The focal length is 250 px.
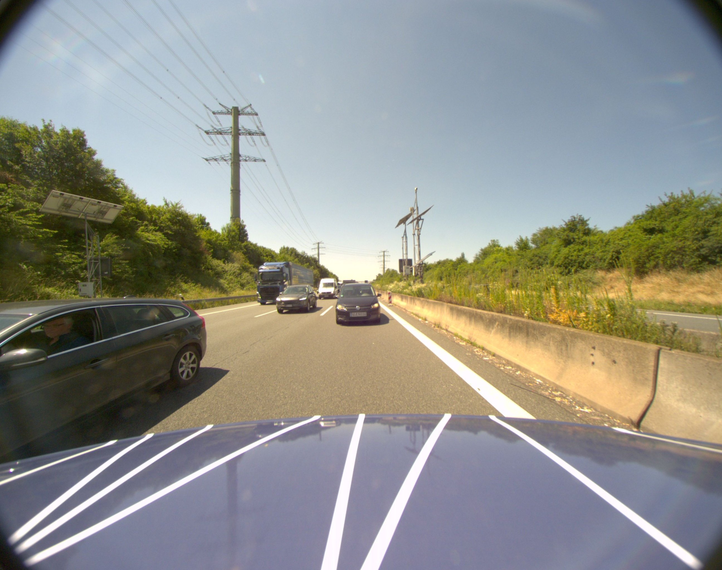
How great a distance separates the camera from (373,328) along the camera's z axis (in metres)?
9.63

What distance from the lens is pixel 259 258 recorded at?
6022 cm

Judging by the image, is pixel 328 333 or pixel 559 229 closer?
pixel 328 333

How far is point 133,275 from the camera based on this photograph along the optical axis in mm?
19685

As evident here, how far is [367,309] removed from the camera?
365 inches

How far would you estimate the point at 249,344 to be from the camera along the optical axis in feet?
24.6

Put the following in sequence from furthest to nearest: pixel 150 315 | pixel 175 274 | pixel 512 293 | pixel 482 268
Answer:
pixel 482 268 → pixel 175 274 → pixel 512 293 → pixel 150 315

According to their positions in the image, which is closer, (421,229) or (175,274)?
(421,229)

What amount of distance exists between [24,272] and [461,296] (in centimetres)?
2206

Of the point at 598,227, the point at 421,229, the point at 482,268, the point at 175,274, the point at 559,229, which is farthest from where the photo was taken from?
the point at 482,268

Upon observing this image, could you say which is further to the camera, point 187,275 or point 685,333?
point 187,275

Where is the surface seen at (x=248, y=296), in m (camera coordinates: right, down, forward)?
(-13.38, 1.05, 29.84)

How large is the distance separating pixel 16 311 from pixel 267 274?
13.6 m

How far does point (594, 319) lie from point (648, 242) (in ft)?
100

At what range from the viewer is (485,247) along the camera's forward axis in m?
61.5

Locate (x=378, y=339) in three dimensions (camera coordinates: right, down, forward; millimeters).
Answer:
(476, 1558, 7672)

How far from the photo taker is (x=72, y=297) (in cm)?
1445

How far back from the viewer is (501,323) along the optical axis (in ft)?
17.2

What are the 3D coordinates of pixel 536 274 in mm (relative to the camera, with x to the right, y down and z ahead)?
(25278, -1899, 36797)

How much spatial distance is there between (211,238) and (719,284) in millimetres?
54844

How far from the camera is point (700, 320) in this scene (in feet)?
41.7

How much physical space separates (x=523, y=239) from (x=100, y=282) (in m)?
55.5

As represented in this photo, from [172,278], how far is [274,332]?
73.5 feet
